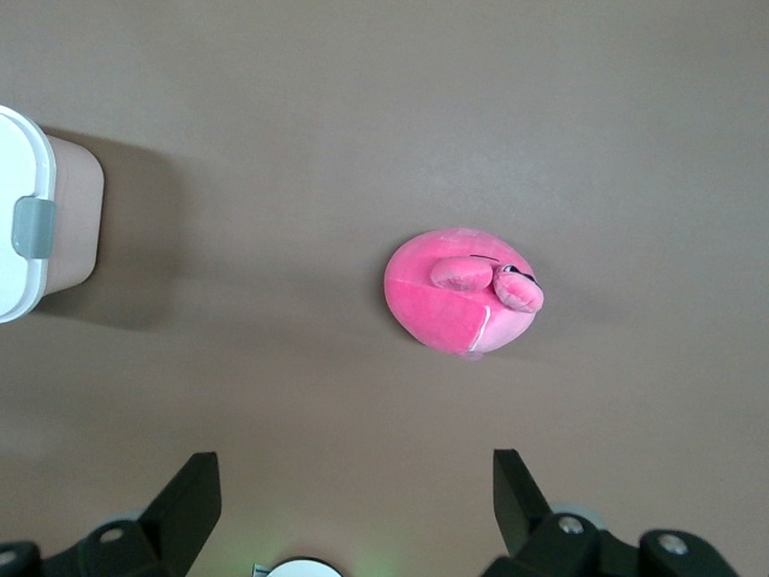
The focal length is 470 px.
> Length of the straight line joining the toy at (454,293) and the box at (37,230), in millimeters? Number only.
444
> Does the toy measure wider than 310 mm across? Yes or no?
no
